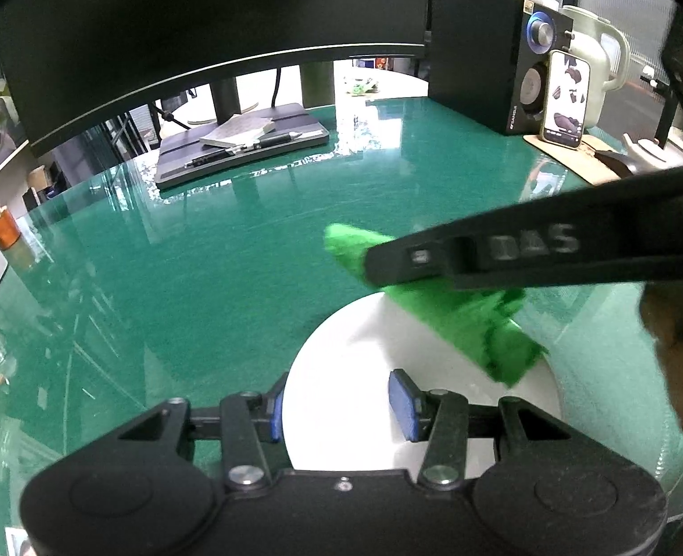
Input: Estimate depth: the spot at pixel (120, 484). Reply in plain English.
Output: The estimated depth of the spot at pixel (120, 484) from the camera is 4.5cm.
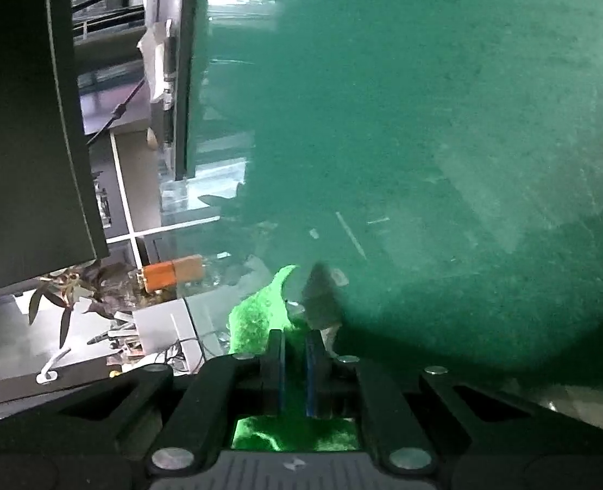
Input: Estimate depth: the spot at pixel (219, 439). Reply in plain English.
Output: The estimated depth of the spot at pixel (219, 439) from the camera is 6.3cm.
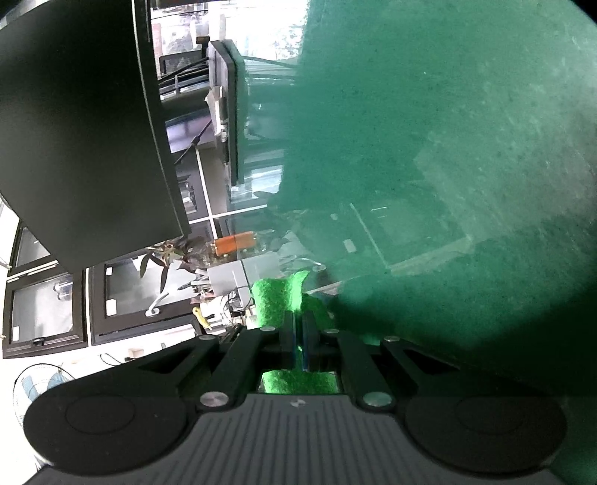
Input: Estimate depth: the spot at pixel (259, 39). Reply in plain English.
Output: The estimated depth of the spot at pixel (259, 39) from the camera is 19.1cm.
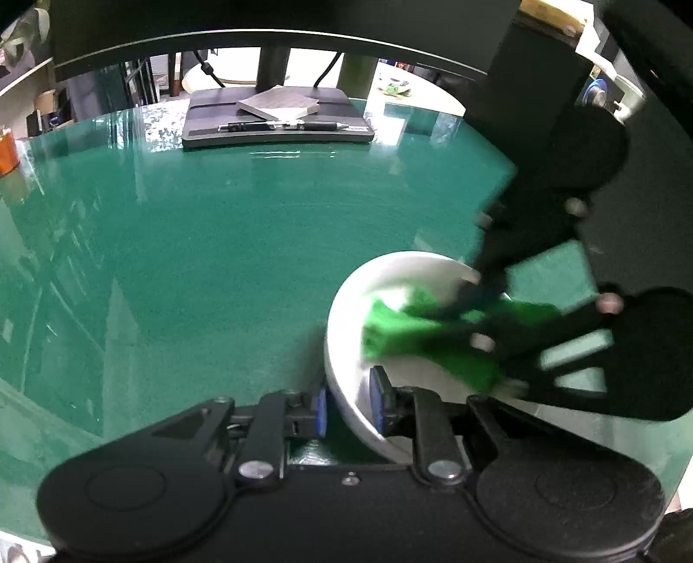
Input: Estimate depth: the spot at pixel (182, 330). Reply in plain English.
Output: The estimated depth of the spot at pixel (182, 330) from the camera is 16.9cm.
